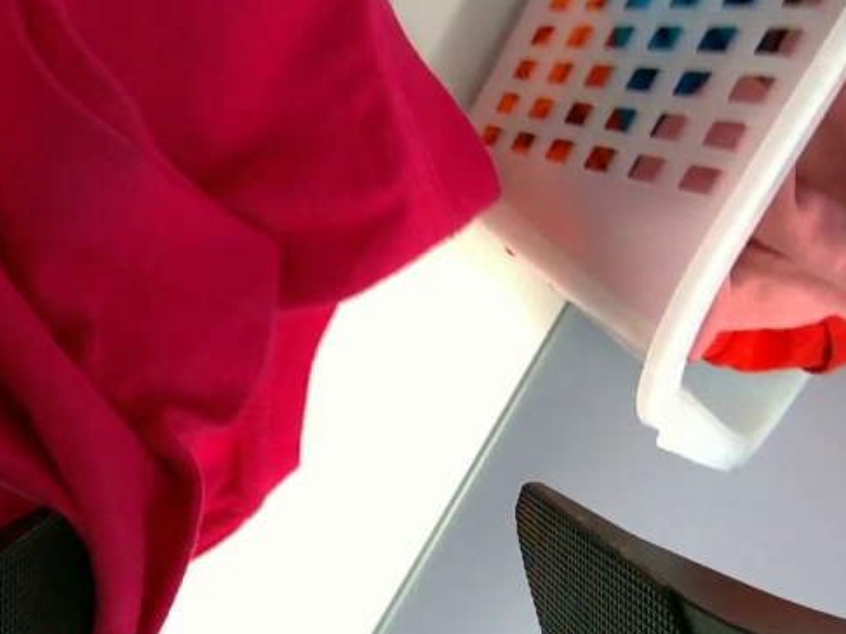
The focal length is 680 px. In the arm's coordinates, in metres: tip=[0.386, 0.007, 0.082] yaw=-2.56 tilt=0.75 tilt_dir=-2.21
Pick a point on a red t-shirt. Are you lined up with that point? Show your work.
Red t-shirt: pixel (28, 246)
Going straight down, the gripper lands at: (154, 356)
Gap right in the image ~ -0.034 m
Gap up in the image ~ 0.051 m
Image right, in the arm's axes = (cos(yaw), sin(yaw)) = (cos(-2.56), sin(-2.56)) = (-0.836, -0.549)
Image up, in the arm's axes = (-sin(yaw), cos(yaw)) = (0.549, -0.836)
Move = gap right * image right + gap up * image up = -0.034 * (-0.836, -0.549) + 0.051 * (0.549, -0.836) = (0.056, -0.024) m
Target = tip + move = (0.386, 0.007) + (0.056, -0.024) = (0.442, -0.017) m
Distance to move = sqrt(0.056**2 + (-0.024)**2) = 0.061 m
Lined up (within 0.02 m)? 0.061 >= 0.02, so no
